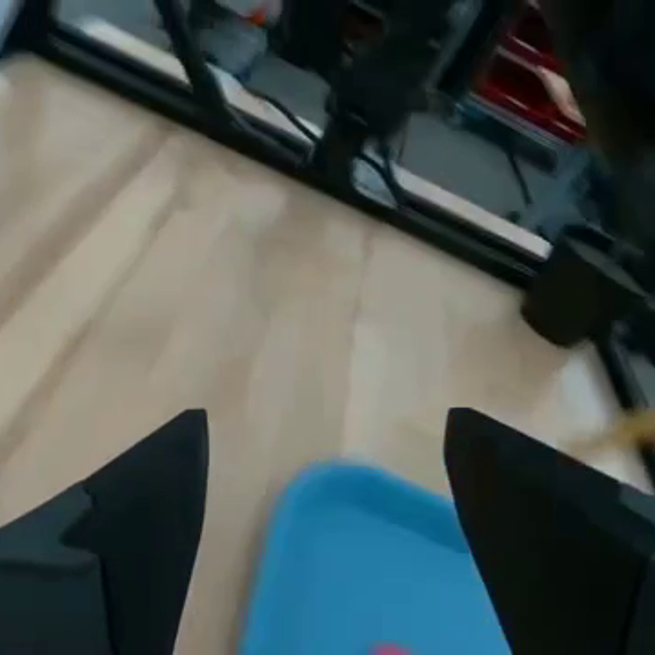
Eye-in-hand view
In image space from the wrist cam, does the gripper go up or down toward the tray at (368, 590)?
Down.
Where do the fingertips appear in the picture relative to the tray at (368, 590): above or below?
Above.
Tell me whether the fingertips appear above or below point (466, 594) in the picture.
Above.
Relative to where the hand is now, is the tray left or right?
Right.
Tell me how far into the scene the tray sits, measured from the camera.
32.9 cm.
